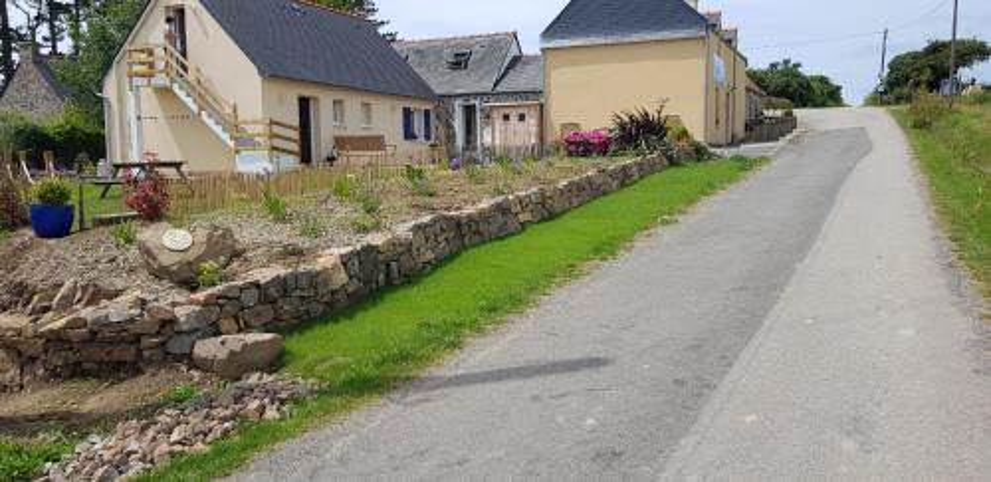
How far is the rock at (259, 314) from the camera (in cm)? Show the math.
Edges: (239, 315), (274, 315)
Physical size ≈ 35.9 cm
Size in pixels = 274 - 239 = 35 px
Focal length ≈ 900 px
Distance from the camera = focal length × physical size / size in pixels = 900 × 35.9 / 35 = 923.1 cm
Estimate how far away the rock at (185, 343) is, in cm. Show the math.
Edges: (167, 341), (200, 337)
Physical size ≈ 31.9 cm
Size in pixels = √((200 - 167)² + (341 - 337)²) = 33 px
Distance from the camera = focal length × physical size / size in pixels = 900 × 31.9 / 33 = 870.0 cm
